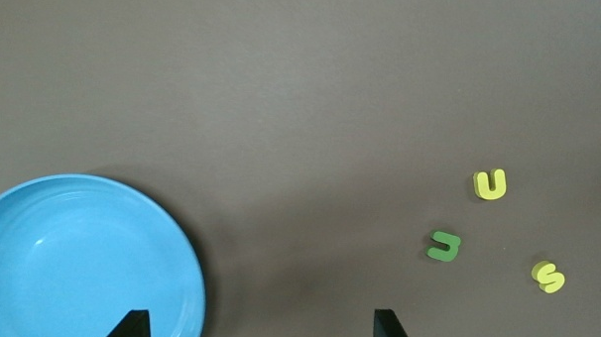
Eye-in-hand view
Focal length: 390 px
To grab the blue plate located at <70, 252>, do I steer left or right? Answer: left
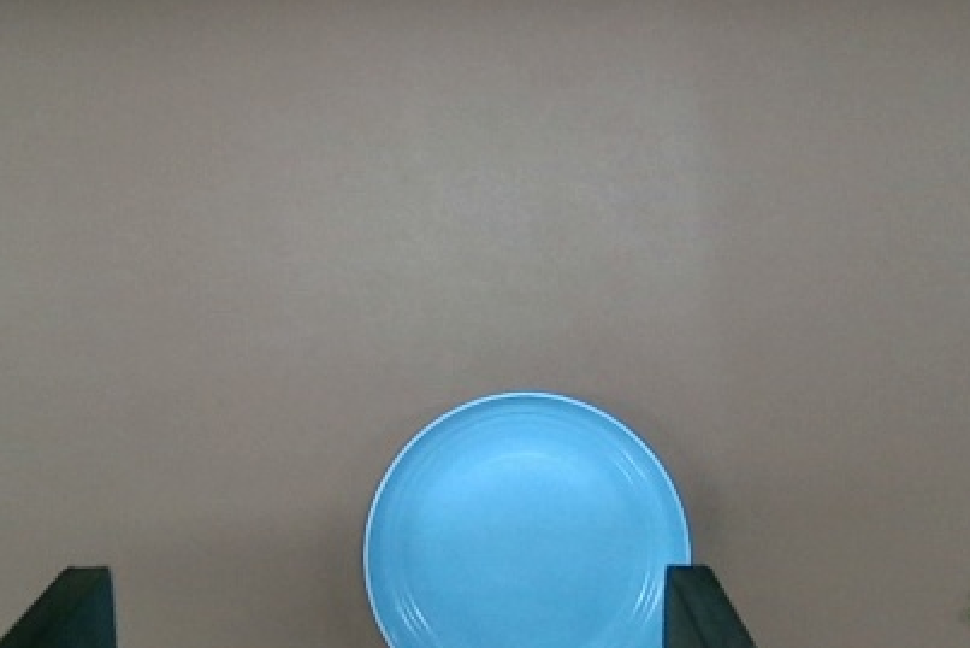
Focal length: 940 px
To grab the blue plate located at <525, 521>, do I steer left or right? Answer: right
